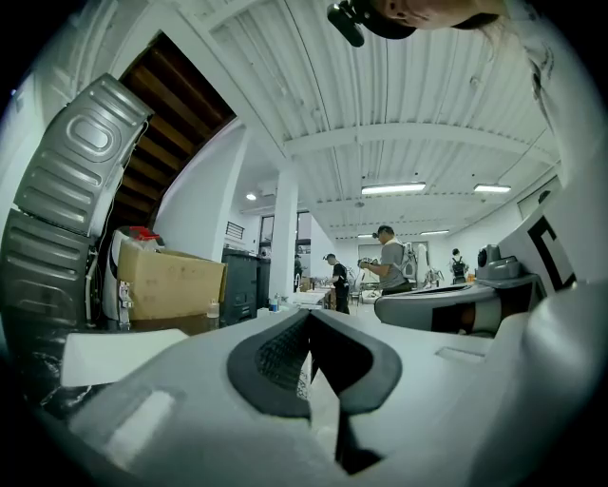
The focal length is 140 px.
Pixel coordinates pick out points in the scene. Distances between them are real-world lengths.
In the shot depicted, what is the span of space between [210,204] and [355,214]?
3711 mm

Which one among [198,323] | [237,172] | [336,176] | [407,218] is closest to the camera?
[198,323]

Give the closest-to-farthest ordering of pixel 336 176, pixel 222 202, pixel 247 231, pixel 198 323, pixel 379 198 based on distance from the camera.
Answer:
1. pixel 198 323
2. pixel 222 202
3. pixel 336 176
4. pixel 379 198
5. pixel 247 231

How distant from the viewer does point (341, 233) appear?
457.4cm

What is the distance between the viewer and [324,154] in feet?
6.701

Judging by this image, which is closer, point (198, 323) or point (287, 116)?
point (198, 323)

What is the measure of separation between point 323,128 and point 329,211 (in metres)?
2.300

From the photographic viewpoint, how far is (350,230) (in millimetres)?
4503

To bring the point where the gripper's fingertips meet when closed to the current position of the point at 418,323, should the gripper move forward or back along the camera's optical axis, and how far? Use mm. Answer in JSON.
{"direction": "back", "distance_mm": 22}

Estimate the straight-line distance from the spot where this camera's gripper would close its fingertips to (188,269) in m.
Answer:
0.777

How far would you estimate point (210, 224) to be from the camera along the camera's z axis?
3.455ft

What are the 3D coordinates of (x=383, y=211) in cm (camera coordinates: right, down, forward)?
(216.3, -81.0, 367.8)

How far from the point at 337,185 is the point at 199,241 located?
2612 mm

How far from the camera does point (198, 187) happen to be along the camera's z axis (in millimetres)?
1316

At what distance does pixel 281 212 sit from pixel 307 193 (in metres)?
1.215

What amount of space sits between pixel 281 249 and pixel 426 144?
259.0 centimetres

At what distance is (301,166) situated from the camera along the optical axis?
7.629 feet

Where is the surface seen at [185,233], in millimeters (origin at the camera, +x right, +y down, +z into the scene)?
(-1190, -71, 1181)

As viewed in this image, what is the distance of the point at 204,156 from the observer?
1505 mm

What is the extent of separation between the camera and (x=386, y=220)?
4194 millimetres

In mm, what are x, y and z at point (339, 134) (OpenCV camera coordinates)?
(426, -1334, 1539)

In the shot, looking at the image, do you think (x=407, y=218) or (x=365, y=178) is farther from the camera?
(x=407, y=218)

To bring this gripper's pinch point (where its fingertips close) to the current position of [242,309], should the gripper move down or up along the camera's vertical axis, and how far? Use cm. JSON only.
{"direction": "down", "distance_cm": 65.1}

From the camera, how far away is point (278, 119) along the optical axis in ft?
4.783

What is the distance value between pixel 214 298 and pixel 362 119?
2.319 metres

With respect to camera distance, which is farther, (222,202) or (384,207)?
(384,207)

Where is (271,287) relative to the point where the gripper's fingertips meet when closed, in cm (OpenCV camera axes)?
(-42.4, 51.6, 155.1)
